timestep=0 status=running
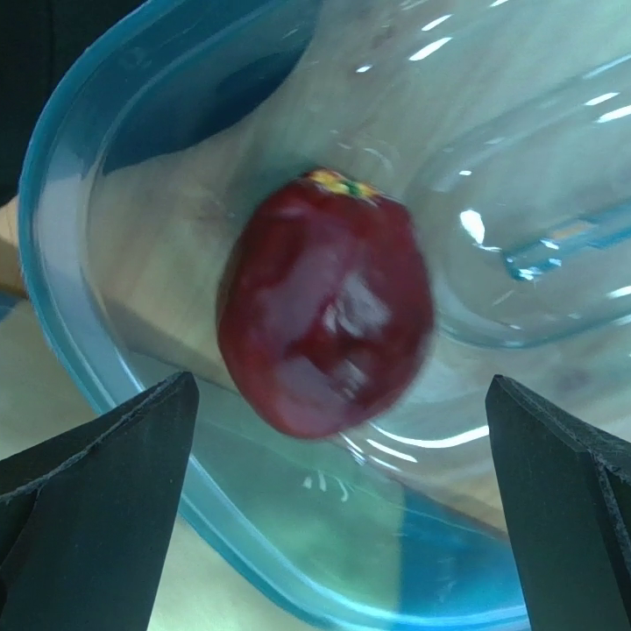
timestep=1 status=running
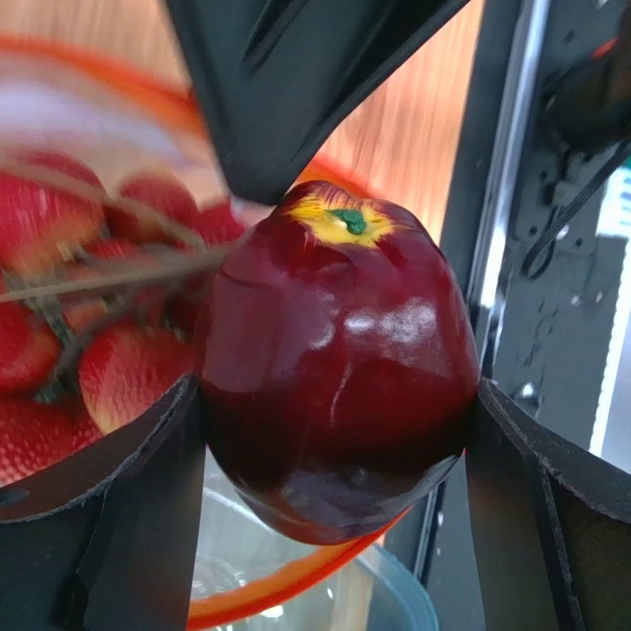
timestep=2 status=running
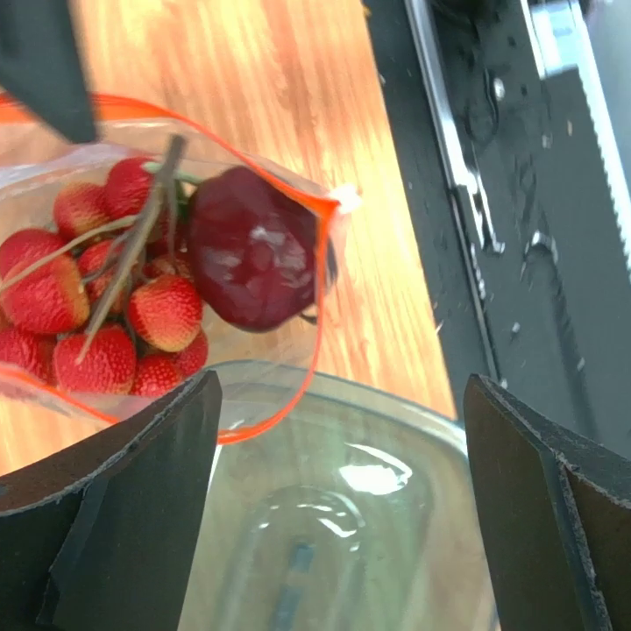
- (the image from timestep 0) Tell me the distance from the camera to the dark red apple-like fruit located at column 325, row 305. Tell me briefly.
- 19.1 cm from the camera.
